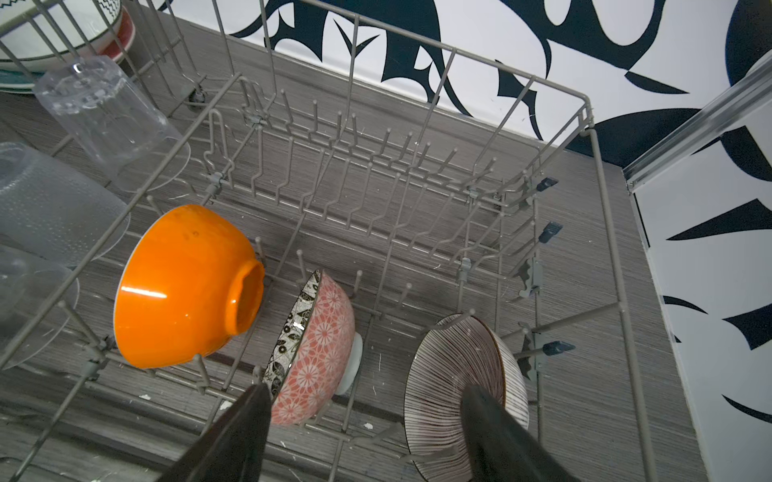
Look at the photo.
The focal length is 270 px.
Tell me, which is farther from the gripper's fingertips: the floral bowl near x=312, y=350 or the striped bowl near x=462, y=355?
The striped bowl

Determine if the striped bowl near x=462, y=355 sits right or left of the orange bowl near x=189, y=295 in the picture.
Right

